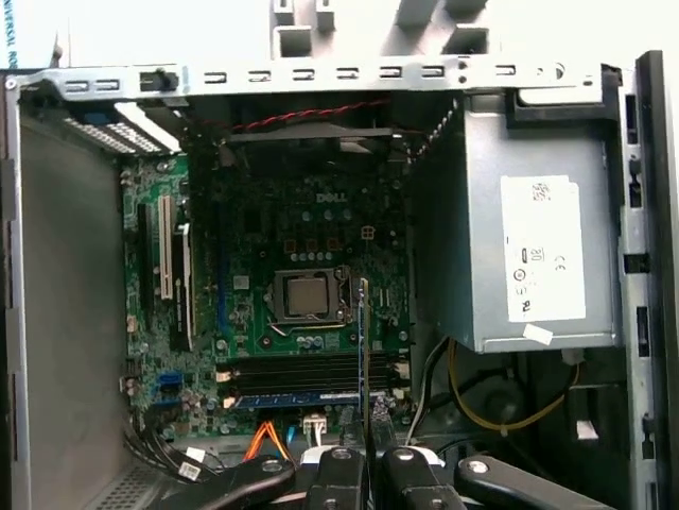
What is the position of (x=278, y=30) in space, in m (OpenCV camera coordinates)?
(-0.048, -0.185, 0.336)

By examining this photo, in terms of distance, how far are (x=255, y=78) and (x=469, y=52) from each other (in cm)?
23.9

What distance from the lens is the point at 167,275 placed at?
13.65 inches

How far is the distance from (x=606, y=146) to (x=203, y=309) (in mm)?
275

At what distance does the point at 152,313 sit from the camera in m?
0.36

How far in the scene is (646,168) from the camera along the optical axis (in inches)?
8.57

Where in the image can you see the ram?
(363, 341)

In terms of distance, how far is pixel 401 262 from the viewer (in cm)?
36.7

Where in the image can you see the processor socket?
(307, 295)

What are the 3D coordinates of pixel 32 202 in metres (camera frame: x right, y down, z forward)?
(-0.188, -0.036, 0.256)

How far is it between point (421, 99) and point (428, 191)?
0.10 m

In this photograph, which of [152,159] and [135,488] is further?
[152,159]

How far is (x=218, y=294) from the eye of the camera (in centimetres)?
35.2

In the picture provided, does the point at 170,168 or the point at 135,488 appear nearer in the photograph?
the point at 135,488

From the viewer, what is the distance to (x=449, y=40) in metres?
0.36

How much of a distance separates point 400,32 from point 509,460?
1.247ft

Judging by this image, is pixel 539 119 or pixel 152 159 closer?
pixel 539 119

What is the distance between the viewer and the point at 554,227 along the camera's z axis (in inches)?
8.92

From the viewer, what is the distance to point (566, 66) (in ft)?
0.71
